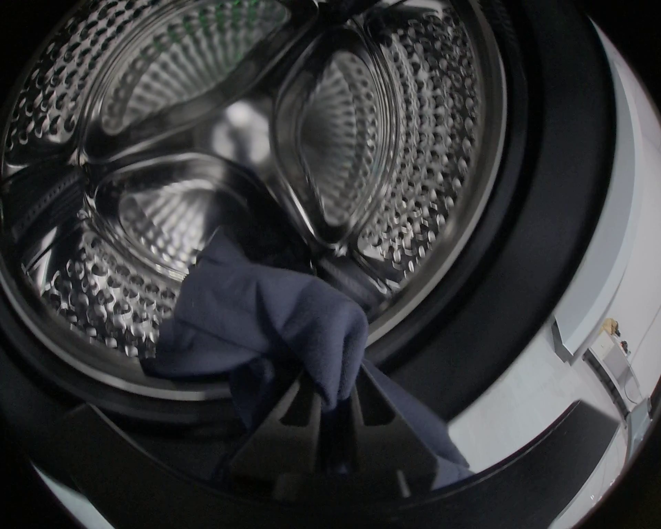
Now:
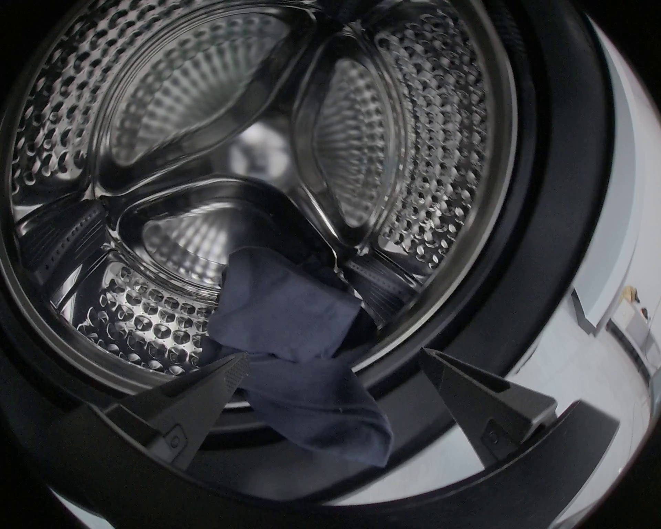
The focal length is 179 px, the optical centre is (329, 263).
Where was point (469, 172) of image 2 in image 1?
[455, 179]
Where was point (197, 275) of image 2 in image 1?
[168, 255]
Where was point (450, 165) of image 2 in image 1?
[437, 171]
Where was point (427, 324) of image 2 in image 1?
[387, 332]
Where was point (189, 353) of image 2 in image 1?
[146, 336]
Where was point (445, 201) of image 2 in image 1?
[428, 208]
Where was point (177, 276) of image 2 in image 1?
[147, 254]
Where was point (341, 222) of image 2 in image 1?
[319, 219]
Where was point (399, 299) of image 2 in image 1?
[366, 304]
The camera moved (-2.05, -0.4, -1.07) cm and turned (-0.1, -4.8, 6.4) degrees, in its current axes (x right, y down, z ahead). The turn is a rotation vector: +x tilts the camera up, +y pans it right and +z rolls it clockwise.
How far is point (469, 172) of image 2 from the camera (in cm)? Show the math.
Same point in image 1: (455, 179)
Lens distortion: too large to triangulate
Estimated depth ≈ 18.3 cm
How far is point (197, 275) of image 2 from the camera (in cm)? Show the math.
Same point in image 1: (168, 255)
Lens distortion: too large to triangulate
Estimated depth ≈ 25.7 cm
